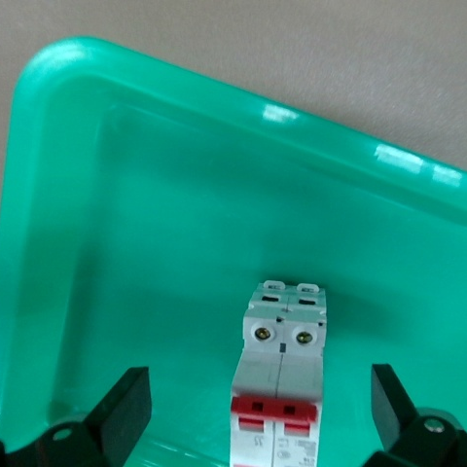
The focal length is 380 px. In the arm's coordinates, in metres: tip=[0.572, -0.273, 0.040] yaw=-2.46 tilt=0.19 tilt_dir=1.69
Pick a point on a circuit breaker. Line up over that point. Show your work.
Circuit breaker: at (278, 389)
Spot straight below the gripper: (260, 372)
Offset right in the picture ≈ 0.011 m
Offset up in the picture ≈ 0.008 m, after correcting for the viewing angle (in raw pixels, the point is below the landing spot)
Picture right, in the arm's axes = (cos(yaw), sin(yaw)) = (cos(-2.46), sin(-2.46)) = (-0.777, -0.630)
Picture up, in the arm's axes = (-sin(yaw), cos(yaw)) = (0.630, -0.777)
Move = offset right × picture right + offset up × picture up = 0.011 × (-0.777, -0.630) + 0.008 × (0.630, -0.777) = (-0.004, -0.013) m
New position = tip + move = (0.572, -0.273) + (-0.004, -0.013) = (0.568, -0.286) m
Length of the move = √((-0.004)² + (-0.013)²) = 0.014 m
Lined up before moving (within 0.02 m)? 0.014 < 0.02, so yes
